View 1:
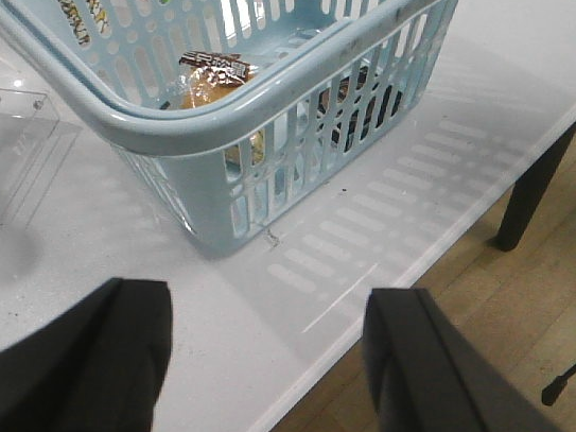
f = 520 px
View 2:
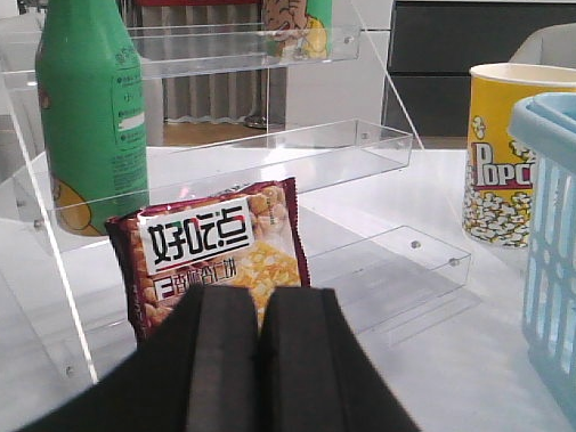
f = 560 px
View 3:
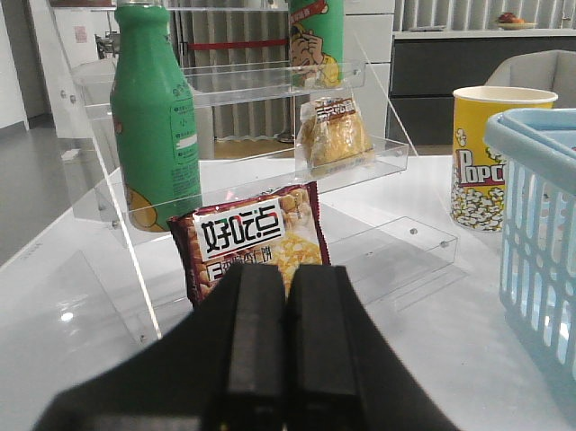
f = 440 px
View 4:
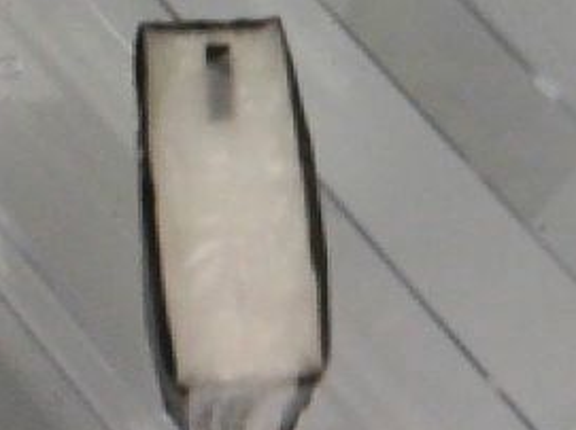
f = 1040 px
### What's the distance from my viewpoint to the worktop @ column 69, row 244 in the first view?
42.7 centimeters

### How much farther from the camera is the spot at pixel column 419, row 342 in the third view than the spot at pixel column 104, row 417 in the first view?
31.7 centimeters

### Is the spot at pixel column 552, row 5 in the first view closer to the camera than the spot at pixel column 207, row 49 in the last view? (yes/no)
No

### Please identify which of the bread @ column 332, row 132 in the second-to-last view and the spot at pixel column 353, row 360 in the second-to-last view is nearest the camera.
The spot at pixel column 353, row 360 in the second-to-last view

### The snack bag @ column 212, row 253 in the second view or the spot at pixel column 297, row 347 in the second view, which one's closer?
The spot at pixel column 297, row 347 in the second view

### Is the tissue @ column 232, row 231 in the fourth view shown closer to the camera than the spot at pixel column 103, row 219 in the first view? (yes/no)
Yes

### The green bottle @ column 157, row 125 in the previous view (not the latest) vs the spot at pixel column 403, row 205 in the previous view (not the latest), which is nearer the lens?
The green bottle @ column 157, row 125 in the previous view (not the latest)

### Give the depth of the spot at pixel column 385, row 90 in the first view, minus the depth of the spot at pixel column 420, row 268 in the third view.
-9.1 centimeters

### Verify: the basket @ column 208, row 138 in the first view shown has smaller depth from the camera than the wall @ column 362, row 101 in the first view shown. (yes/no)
Yes

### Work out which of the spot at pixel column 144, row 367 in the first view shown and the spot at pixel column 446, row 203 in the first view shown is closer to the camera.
The spot at pixel column 144, row 367 in the first view shown

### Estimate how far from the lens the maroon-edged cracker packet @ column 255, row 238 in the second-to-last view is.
37.3 centimeters

